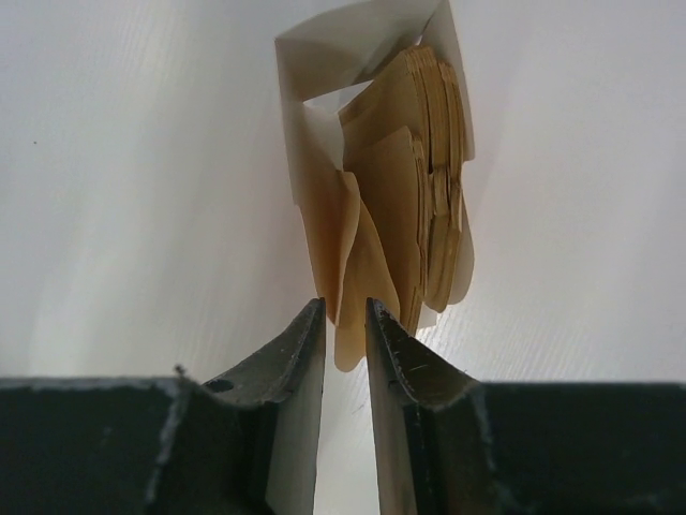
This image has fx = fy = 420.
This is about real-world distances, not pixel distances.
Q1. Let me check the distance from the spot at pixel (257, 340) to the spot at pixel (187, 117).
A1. 14.1 cm

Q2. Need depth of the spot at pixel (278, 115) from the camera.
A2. 24.3 cm

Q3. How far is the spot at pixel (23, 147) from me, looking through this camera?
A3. 24.5 cm

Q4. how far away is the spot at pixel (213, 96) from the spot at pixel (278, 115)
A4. 3.9 cm

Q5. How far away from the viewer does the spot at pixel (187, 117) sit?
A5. 24.3 cm

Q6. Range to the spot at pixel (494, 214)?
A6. 25.4 cm

